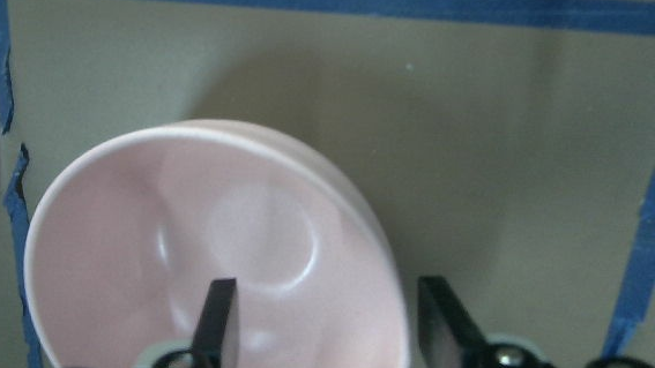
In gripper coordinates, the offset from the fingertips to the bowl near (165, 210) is 0.06 m left, 0.02 m up and 0.05 m forward.
